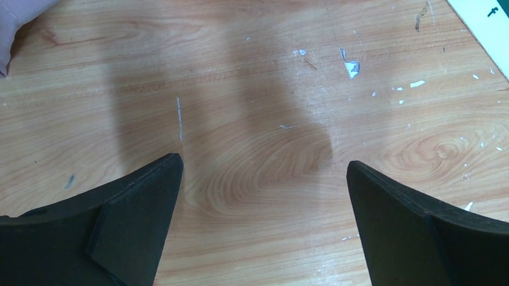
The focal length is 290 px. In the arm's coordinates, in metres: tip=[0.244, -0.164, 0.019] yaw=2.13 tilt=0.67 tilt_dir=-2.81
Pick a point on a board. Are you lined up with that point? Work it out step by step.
Board: pixel (500, 15)
Where the gripper would land if lowered vertically: (259, 156)
Offset right in the picture ~ 0.135 m
Offset up in the picture ~ 0.080 m
Picture right, in the arm's axes = (cos(yaw), sin(yaw)) = (cos(2.13), sin(2.13)) = (-0.531, 0.848)
Picture up, in the arm's axes = (-sin(yaw), cos(yaw)) = (-0.848, -0.531)
Move = offset right * picture right + offset up * picture up = 0.135 * (-0.531, 0.848) + 0.080 * (-0.848, -0.531) = (-0.140, 0.072) m
Target = tip + move = (0.244, -0.164) + (-0.140, 0.072) = (0.104, -0.092) m
Distance to move = sqrt((-0.140)**2 + 0.072**2) = 0.157 m
Lined up (within 0.02 m)? 0.157 >= 0.02, so no
